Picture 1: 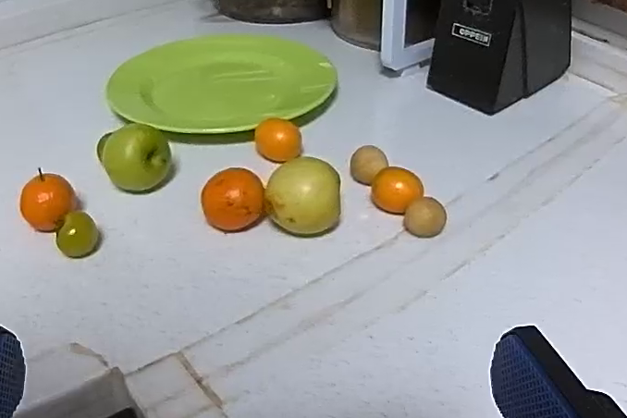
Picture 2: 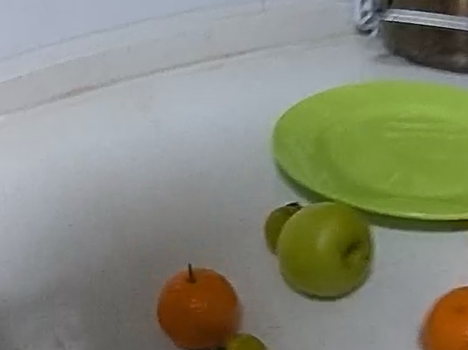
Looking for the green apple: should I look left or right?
right
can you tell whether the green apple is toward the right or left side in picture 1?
left
